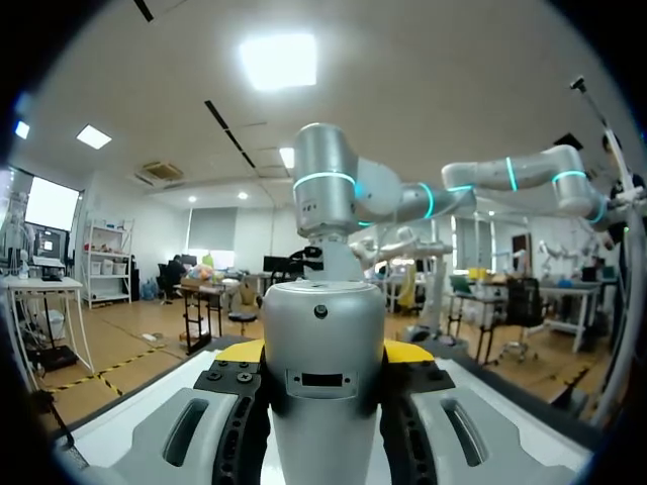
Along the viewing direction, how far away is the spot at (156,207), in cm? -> 397.9 centimetres
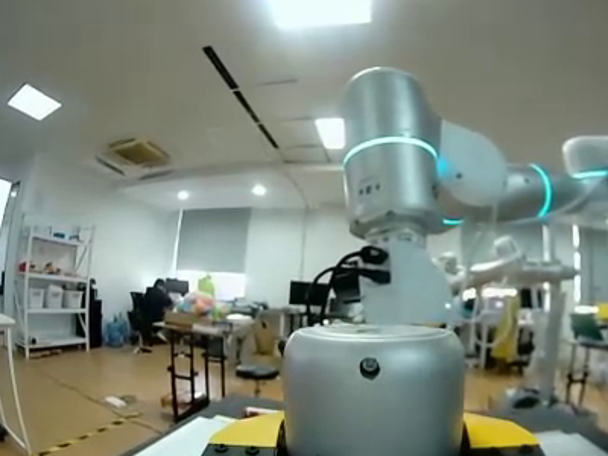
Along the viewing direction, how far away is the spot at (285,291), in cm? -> 516.8 centimetres
